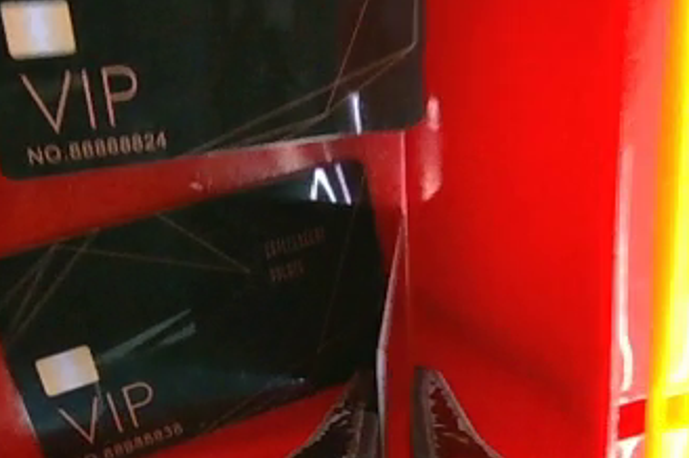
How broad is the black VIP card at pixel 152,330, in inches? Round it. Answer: 2
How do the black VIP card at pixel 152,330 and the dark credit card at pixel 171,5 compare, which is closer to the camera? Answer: dark credit card
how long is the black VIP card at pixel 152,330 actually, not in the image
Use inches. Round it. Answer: 3
